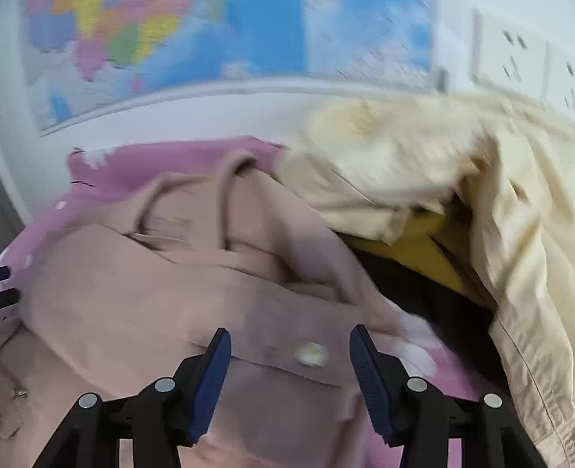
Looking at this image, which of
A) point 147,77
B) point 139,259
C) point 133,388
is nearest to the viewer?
point 133,388

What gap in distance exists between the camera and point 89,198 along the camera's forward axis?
44.3cm

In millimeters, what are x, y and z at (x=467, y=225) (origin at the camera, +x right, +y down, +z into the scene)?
(130, -10, 166)

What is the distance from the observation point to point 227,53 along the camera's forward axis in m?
0.27

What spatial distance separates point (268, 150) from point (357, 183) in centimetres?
20.0

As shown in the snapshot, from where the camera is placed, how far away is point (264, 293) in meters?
0.18

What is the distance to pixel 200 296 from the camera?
0.18 m

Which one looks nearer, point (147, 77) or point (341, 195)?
point (341, 195)

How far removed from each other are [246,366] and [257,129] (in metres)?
0.28

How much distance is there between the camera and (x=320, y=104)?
0.28 meters

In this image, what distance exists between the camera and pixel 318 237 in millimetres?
179

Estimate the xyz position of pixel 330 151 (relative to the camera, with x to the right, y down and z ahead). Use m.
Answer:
(0.027, -0.052, 0.164)

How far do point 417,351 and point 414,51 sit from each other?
10.66 inches

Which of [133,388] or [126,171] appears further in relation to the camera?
[126,171]

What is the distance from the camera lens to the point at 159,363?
0.489 ft

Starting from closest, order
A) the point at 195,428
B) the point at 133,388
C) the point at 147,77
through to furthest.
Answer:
the point at 195,428 → the point at 133,388 → the point at 147,77

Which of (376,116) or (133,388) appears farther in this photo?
(376,116)

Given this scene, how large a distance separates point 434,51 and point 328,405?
0.31 meters

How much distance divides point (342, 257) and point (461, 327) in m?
0.11

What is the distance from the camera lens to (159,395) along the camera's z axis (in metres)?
0.06

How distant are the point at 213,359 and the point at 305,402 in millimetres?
77

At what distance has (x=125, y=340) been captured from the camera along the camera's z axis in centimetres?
16.2

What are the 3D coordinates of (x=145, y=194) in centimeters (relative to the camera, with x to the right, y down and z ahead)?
(-16.6, -5.0, 28.8)
